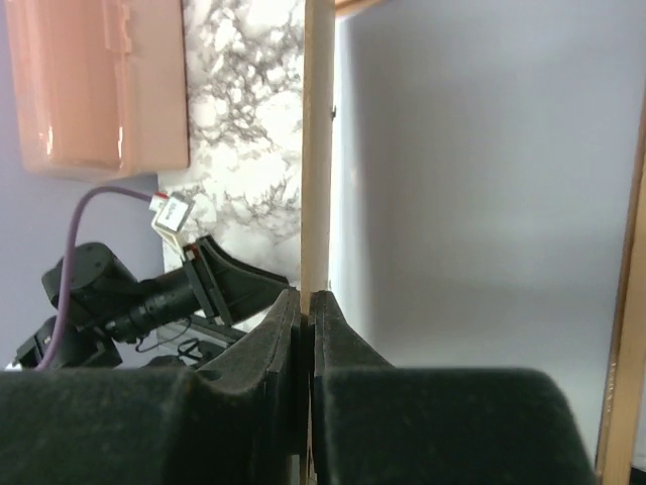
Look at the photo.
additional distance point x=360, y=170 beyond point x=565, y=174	136 millimeters
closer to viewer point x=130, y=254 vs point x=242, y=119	Point x=242, y=119
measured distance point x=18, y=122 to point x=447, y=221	735 millimeters
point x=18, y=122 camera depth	674 millimeters
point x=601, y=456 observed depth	295 millimeters
